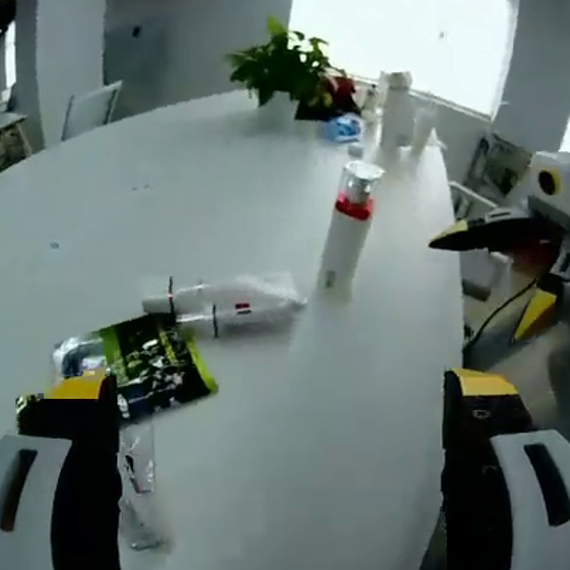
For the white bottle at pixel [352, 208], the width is 4.0 cm.
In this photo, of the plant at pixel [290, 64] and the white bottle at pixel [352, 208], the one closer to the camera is the white bottle.
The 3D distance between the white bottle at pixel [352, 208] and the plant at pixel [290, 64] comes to 77.5 cm.
